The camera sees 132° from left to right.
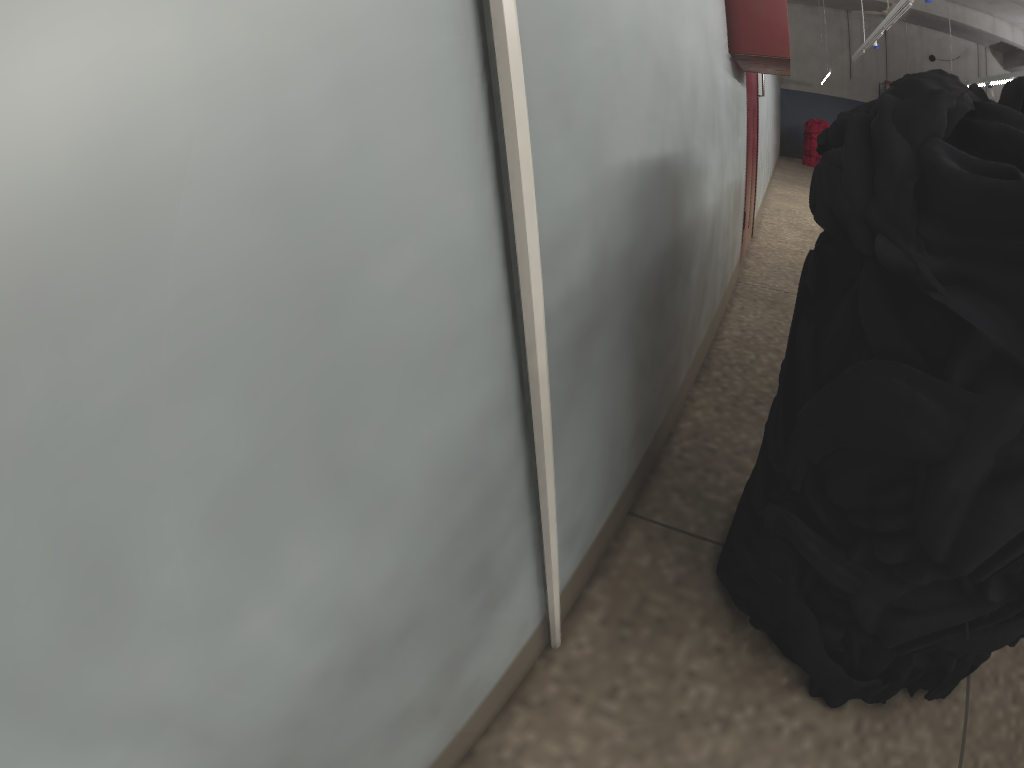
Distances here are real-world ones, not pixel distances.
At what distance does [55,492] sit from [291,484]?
12.2cm

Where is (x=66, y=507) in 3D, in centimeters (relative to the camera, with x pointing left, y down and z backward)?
(17.5, 4.8, -10.6)

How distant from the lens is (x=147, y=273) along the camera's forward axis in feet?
0.409

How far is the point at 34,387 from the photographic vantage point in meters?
0.092

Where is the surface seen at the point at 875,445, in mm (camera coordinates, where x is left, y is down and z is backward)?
(-355, 60, -330)

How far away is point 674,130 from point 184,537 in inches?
31.08

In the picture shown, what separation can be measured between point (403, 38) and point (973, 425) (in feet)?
1.639

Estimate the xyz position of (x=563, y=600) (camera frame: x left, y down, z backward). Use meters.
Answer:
(-0.087, 0.367, -0.688)

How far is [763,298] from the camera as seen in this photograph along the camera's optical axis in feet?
5.777

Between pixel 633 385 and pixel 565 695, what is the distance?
0.528 meters

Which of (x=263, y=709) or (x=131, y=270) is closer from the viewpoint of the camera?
(x=131, y=270)

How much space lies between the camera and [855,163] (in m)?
0.282

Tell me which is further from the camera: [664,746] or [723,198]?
[723,198]

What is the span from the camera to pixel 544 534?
1.594 ft

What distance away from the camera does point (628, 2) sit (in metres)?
0.386

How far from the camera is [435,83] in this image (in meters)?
0.215

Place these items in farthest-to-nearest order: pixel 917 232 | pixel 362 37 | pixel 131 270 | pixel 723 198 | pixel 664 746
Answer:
pixel 723 198 → pixel 664 746 → pixel 917 232 → pixel 362 37 → pixel 131 270

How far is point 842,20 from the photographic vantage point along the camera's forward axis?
19.729ft

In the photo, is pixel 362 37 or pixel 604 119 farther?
pixel 604 119

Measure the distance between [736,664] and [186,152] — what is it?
0.900 m

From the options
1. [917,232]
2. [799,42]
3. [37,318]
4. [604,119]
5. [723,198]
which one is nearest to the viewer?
[37,318]

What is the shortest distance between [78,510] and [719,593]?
90.0 centimetres

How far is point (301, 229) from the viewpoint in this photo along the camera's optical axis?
179mm
